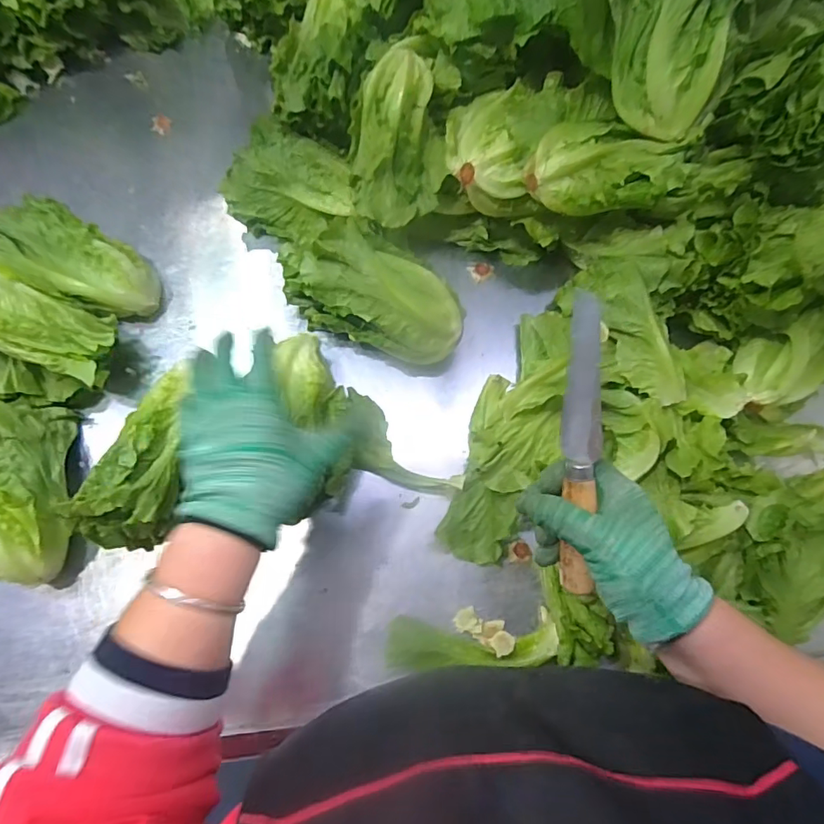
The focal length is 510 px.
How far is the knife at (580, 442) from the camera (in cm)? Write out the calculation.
Edges: (584, 290), (580, 595)
Physical span across the line of sight ≈ 20.1 cm
Span in the image = √((584 − 580)² + (595 − 290)²) = 305 px
Depth = focal length × physical span ÷ span in the image = 510 × 20.1 ÷ 305 = 33.6 cm
